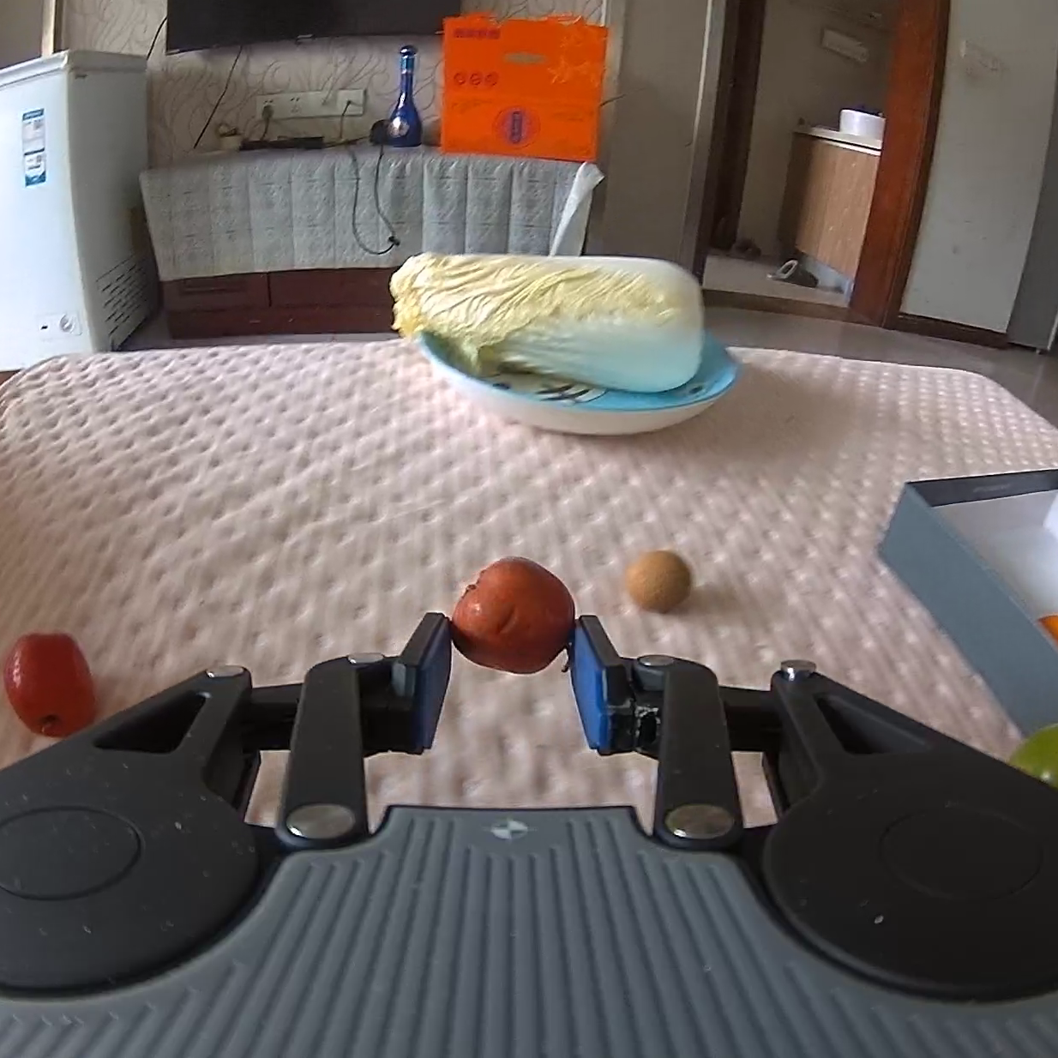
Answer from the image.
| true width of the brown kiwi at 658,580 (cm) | 3 |
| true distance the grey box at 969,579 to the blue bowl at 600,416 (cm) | 20 |
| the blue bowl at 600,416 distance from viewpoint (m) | 0.33 |
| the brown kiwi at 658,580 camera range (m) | 0.24 |
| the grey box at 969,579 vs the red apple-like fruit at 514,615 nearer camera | red apple-like fruit |
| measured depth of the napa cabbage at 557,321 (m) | 0.36 |
